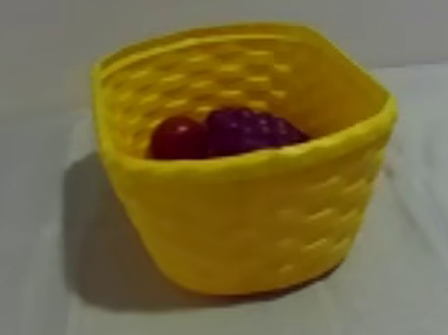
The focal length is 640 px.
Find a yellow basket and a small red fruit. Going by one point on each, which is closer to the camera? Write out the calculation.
Yellow basket: pixel (246, 220), depth ≈ 37.5 cm
Small red fruit: pixel (178, 143), depth ≈ 53.0 cm
Depths: 37.5 < 53.0
Closer to the camera: yellow basket
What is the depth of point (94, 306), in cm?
43.6
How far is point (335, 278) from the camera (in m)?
0.426
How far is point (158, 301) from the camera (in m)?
0.430
